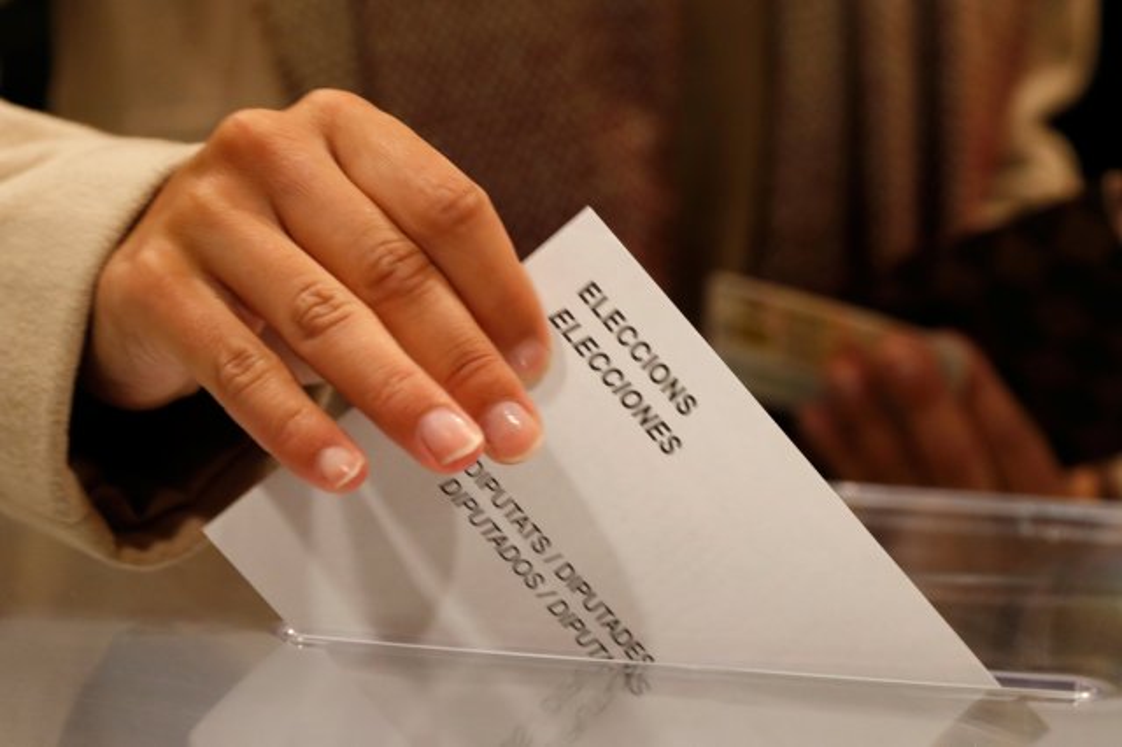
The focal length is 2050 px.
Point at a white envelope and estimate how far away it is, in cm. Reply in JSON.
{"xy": [607, 519], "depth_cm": 46.4}
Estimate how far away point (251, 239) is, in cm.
47.2
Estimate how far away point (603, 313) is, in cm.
45.7
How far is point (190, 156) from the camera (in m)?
0.488
